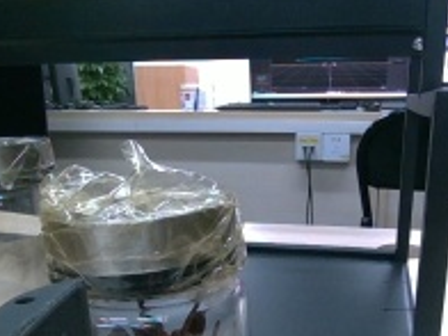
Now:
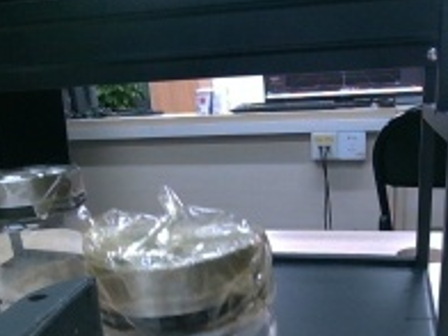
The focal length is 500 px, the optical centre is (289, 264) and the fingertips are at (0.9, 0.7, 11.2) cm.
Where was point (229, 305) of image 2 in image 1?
[194, 266]
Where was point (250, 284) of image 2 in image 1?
[218, 246]
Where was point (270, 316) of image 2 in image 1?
[240, 289]
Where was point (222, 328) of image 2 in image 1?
[186, 292]
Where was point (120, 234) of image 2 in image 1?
[80, 191]
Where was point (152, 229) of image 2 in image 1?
[115, 187]
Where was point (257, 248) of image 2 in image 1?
[227, 209]
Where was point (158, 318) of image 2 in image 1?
[117, 278]
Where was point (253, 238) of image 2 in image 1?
[223, 199]
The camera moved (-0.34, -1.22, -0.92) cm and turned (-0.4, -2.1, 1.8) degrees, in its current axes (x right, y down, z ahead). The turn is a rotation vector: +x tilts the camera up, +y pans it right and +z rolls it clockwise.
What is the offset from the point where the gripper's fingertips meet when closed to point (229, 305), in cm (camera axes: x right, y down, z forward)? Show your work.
Same point in image 1: (194, 266)
Lens distortion: small
With the camera's turn undone = (194, 266) rotated by (0.4, 2.1, -1.8) degrees = (213, 265)
Disparity in y = 265 - 305 = -40 px
Pixels from centre = 265 - 264 = 1 px
Depth = (focal length * move down - pixels from centre * move ahead) / disparity = (500 * (-1.22) - 1 * (-0.92)) / (-40) = (-610 - (-0.92)) / (-40) = -609.08 / (-40) = 15.2 cm
Right of the camera = (x - centre x) * depth / focal length = (229 - 289) * 15.2 / 500 = -1.8 cm
Down from the camera = (y - centre y) * depth / focal length = (305 - 264) * 15.2 / 500 = 1.2 cm
Offset = (right, down, depth) - fingertips = (-1.8, 1.2, 15.2) - (0.9, 0.7, 11.2) = (-2.7, 0.5, 4.0) cm
Between the fingers? no
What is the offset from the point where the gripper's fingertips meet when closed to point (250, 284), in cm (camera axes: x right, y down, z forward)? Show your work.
Same point in image 1: (218, 246)
Lens distortion: small
With the camera's turn undone = (218, 246) rotated by (0.4, 2.1, -1.8) degrees = (236, 245)
Disparity in y = 245 - 284 = -39 px
Pixels from centre = 245 - 264 = -19 px
Depth = (focal length * move down - pixels from centre * move ahead) / disparity = (500 * (-1.22) - (-19) * (-0.92)) / (-39) = (-610 - 17.48) / (-39) = -627.48 / (-39) = 16.1 cm
Right of the camera = (x - centre x) * depth / focal length = (250 - 289) * 16.1 / 500 = -1.3 cm
Down from the camera = (y - centre y) * depth / focal length = (284 - 264) * 16.1 / 500 = 0.6 cm
Offset = (right, down, depth) - fingertips = (-1.3, 0.6, 16.1) - (0.9, 0.7, 11.2) = (-2.2, -0.1, 4.9) cm
Between the fingers? no
